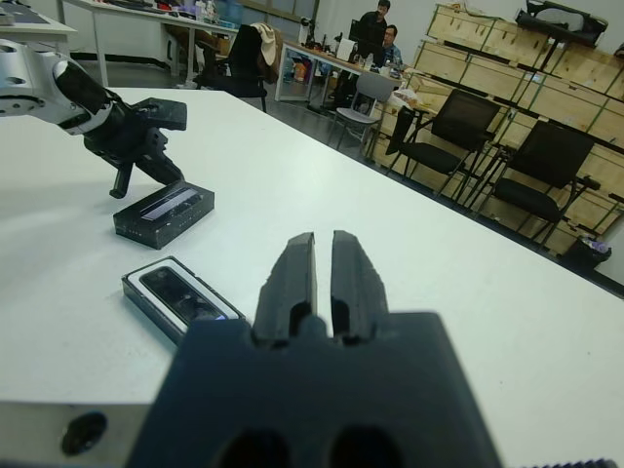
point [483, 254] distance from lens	1.7 feet.
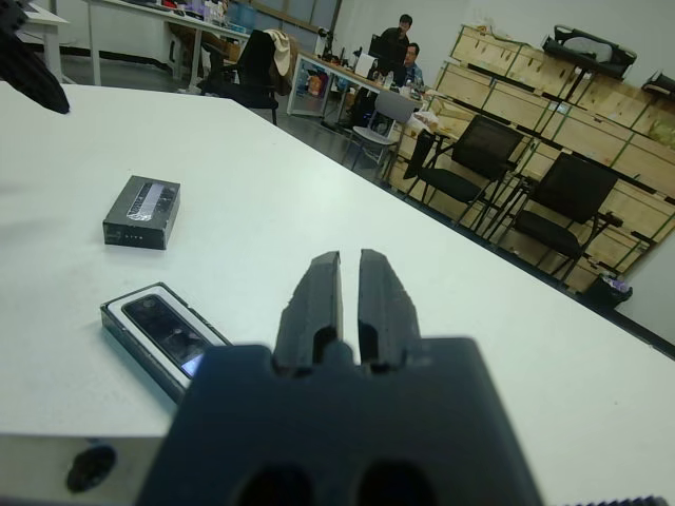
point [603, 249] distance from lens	7.5 feet.
